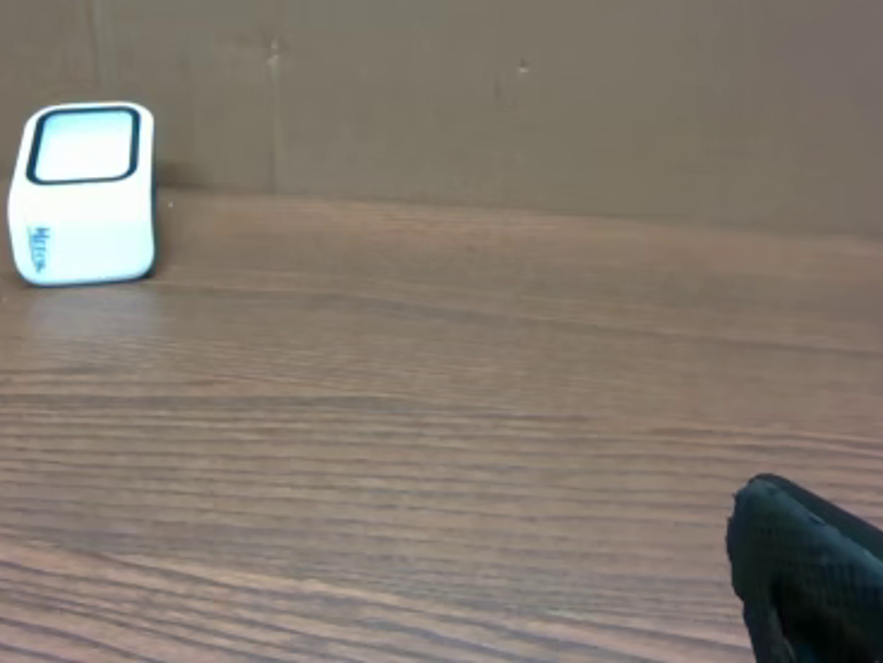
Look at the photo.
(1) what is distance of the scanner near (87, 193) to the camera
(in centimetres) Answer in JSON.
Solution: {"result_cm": 50.3}
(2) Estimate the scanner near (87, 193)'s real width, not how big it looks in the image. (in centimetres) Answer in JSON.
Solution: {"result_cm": 9.2}
